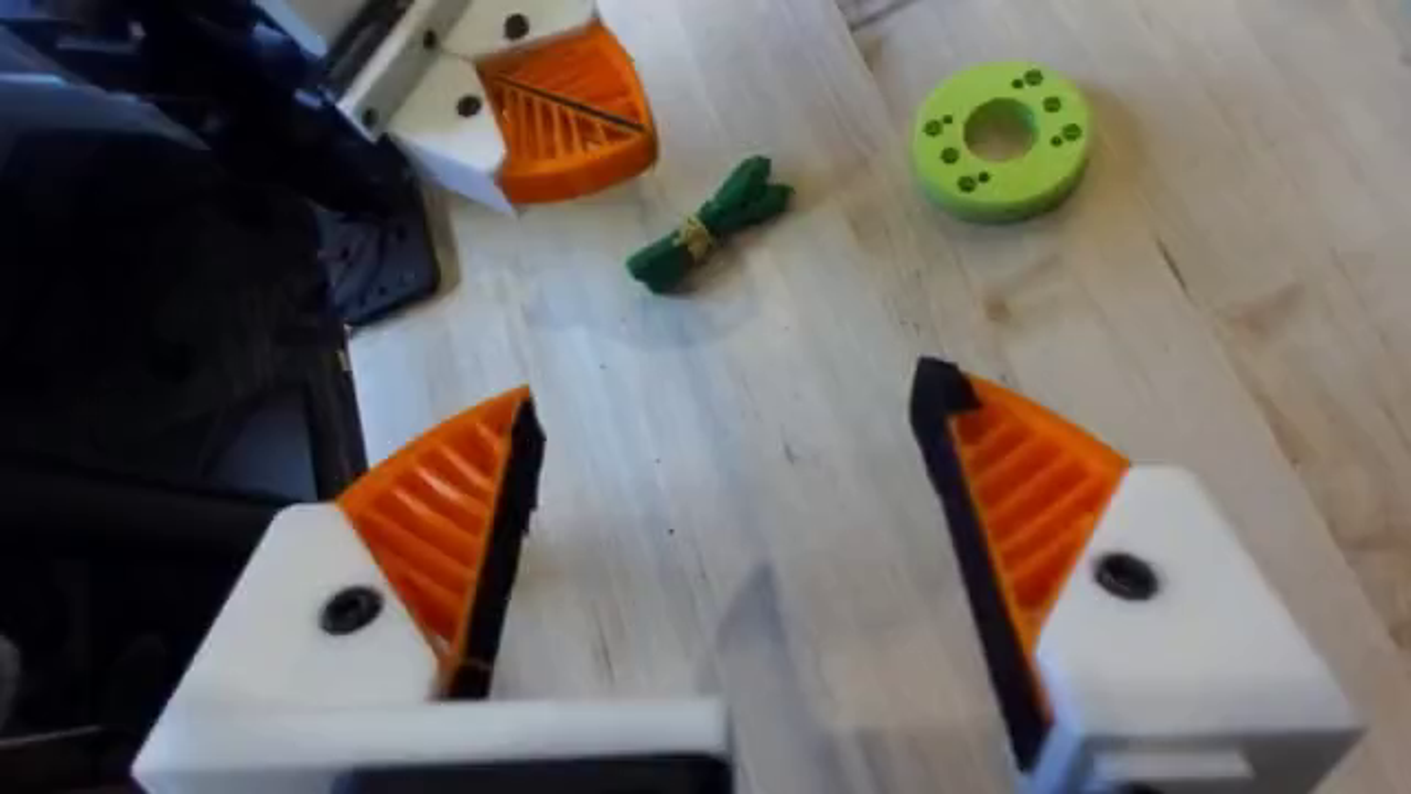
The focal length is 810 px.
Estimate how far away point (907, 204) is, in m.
0.464
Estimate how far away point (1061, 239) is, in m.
0.437
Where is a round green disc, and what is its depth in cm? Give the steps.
Pixel: (1002, 133)
Opposite edges: (913, 142), (1088, 142)
Apparent size = 1088 − 913 = 175 px
Physical size ≈ 9.0 cm
Distance = focal length × physical size ÷ apparent size = 810 × 9.0 ÷ 175 = 41.7 cm
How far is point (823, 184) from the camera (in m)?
0.480
